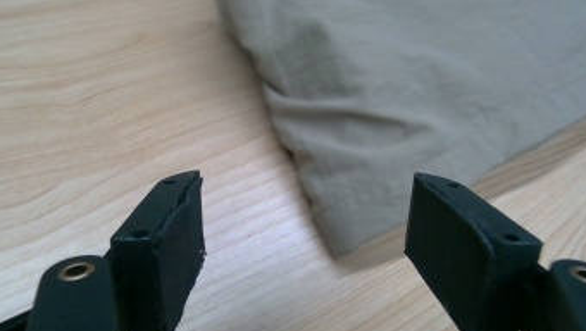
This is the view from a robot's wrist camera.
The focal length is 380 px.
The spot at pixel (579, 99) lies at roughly 197 mm from the camera.
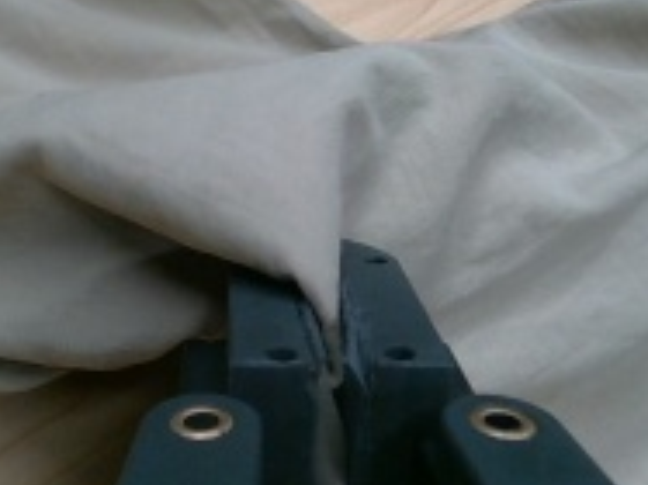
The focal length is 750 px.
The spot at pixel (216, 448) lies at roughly 66 mm from the camera.
